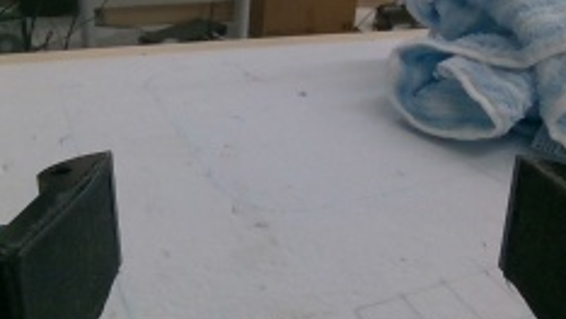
the spot at (44, 206) depth (from camera) - 7.1 centimeters
more distant: the spot at (59, 310) or the blue towel at (545, 76) - the blue towel at (545, 76)
the spot at (393, 88) depth from viewpoint - 31.3 centimeters
viewer distance to the spot at (419, 252) - 21.1 centimeters
the spot at (385, 138) behind the spot at (134, 303) (depth) - 12.4 centimeters
measured depth of the spot at (318, 312) - 17.7 centimeters
